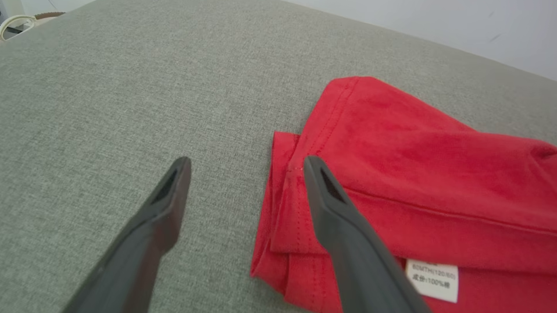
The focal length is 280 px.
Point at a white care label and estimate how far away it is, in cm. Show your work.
Pixel: (431, 280)
Opposite edges: (429, 296), (434, 264)
Size in pixels = sqrt((434 - 429)**2 + (296 - 264)**2) = 32 px
Actual size ~ 1.5 cm
Depth = focal length * actual size / size in pixels = 280 * 1.5 / 32 = 13.1 cm
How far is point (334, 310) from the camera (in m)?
0.119
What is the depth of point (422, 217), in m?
0.135
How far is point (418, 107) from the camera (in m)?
0.179
